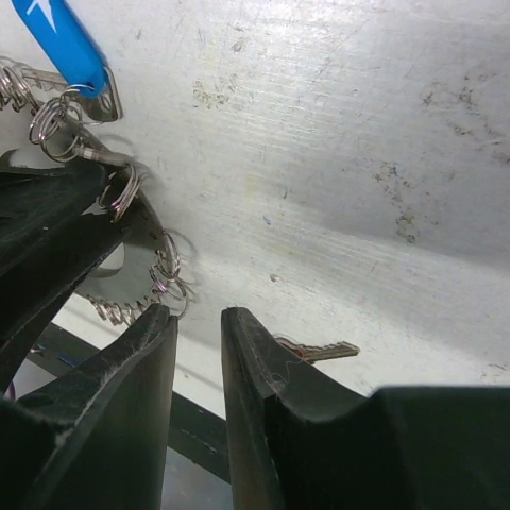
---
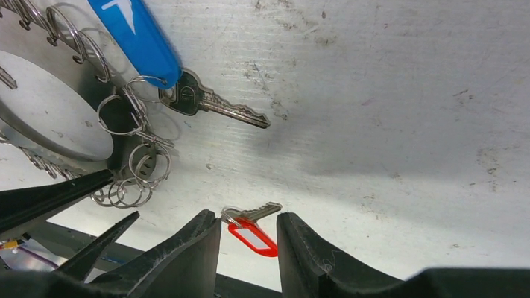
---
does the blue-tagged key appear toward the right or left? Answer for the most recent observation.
left
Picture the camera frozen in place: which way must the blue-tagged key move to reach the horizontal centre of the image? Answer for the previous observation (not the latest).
right
